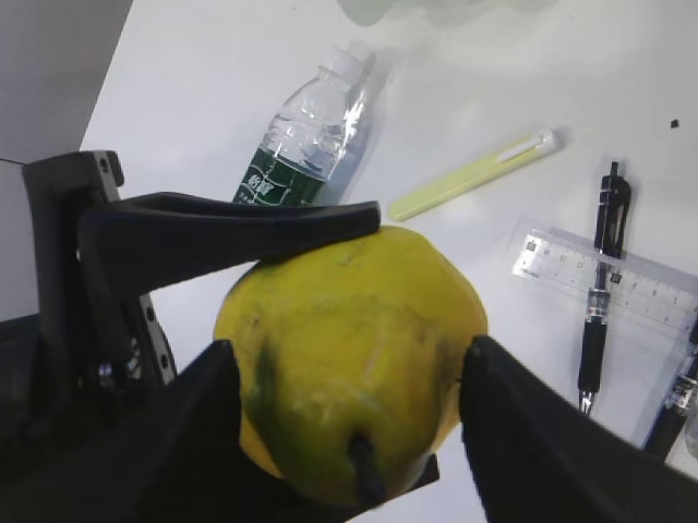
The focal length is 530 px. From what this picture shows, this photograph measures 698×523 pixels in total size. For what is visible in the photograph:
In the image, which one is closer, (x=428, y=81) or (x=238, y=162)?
(x=428, y=81)

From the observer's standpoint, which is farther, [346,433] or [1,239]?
[1,239]

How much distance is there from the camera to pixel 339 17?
0.474 m

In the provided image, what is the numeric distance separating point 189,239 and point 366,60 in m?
0.349

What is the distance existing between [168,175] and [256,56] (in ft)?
0.565

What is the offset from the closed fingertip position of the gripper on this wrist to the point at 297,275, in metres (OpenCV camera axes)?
(-0.012, -0.018, 0.005)

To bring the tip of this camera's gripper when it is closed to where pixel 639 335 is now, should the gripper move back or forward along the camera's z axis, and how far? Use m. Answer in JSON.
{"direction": "forward", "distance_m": 0.176}

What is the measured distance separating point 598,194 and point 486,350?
0.819ft

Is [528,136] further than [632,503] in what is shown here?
Yes

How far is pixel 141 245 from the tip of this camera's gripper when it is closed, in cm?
6.1

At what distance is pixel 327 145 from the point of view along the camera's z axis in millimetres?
432

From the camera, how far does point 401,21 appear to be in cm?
43.2

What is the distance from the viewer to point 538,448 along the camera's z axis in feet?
0.257

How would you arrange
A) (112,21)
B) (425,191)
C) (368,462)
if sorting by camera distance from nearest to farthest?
(368,462), (425,191), (112,21)

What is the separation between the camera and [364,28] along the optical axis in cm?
45.4

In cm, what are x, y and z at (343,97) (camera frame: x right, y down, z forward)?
(-0.6, -11.5, 42.7)

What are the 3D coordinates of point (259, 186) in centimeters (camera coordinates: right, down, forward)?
(-7.2, -4.3, 41.7)

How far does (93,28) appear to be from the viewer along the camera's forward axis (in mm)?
790

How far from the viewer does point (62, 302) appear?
0.152 m

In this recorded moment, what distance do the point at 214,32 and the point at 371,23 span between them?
0.897 feet

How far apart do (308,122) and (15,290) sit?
657mm

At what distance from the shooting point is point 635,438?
11.49 inches

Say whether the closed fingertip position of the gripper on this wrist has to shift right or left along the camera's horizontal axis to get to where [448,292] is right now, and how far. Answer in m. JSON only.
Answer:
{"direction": "right", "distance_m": 0.024}

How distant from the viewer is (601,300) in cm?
30.6

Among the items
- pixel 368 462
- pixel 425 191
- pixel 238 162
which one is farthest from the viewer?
pixel 238 162

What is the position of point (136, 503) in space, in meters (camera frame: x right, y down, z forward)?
(-0.026, 0.032, 0.066)

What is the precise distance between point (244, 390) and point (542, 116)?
0.980ft
